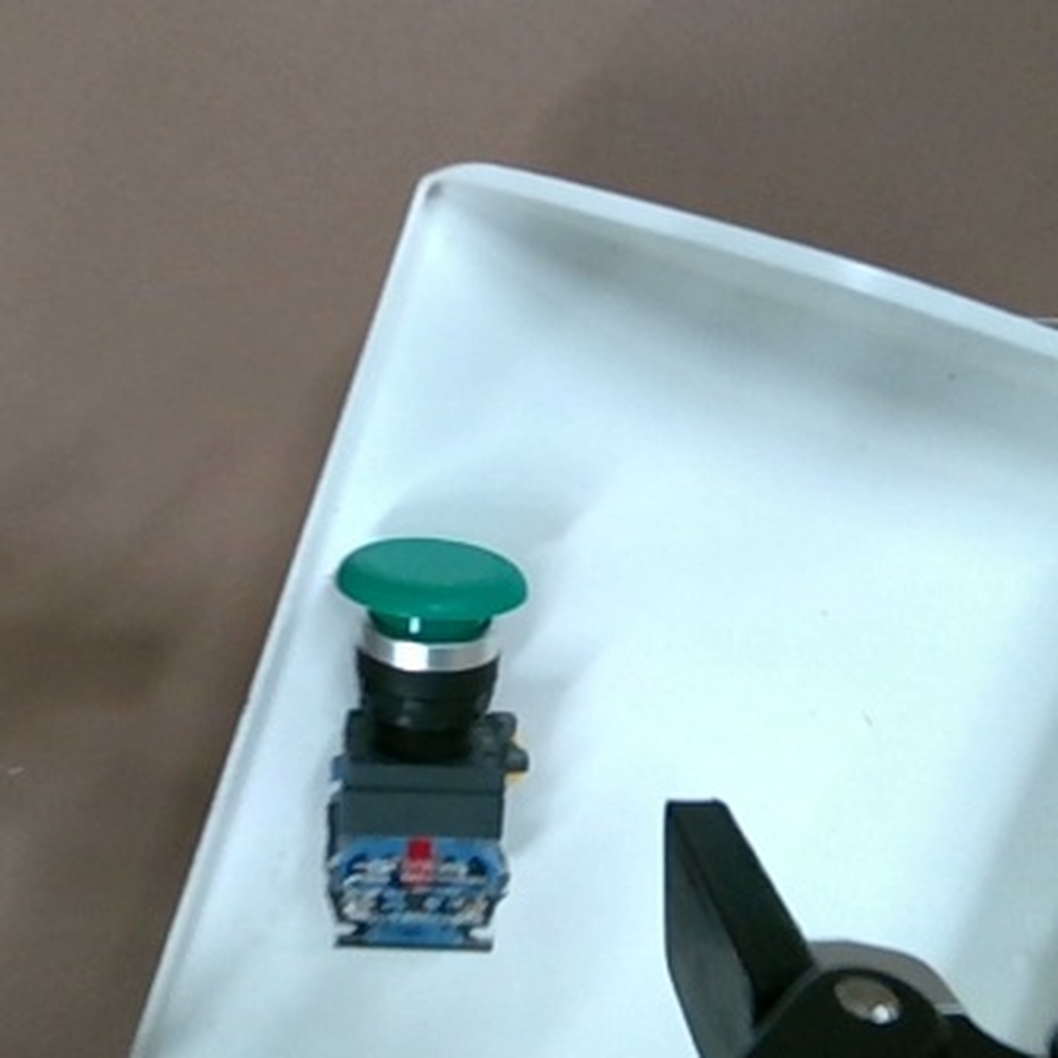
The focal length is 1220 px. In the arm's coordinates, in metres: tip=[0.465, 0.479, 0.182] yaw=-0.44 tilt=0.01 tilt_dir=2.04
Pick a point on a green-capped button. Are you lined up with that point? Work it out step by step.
Green-capped button: at (429, 590)
Going straight down, the gripper lands at: (331, 620)
Error right in the picture ≈ 0.019 m
Error up in the picture ≈ 0.013 m
Picture right, in the arm's axes = (cos(yaw), sin(yaw)) = (cos(-0.44), sin(-0.44)) = (0.905, -0.426)
Picture up, in the arm's axes = (-sin(yaw), cos(yaw)) = (0.426, 0.905)
Move = error right * picture right + error up * picture up = 0.019 * (0.905, -0.426) + 0.013 * (0.426, 0.905) = (0.023, 0.004) m
Goal = tip + move = (0.465, 0.479) + (0.023, 0.004) = (0.488, 0.483) m
Distance to move = sqrt(0.023^2 + 0.004^2) = 0.023 m
Lined up (within 0.02 m)? 0.023 >= 0.02, so no
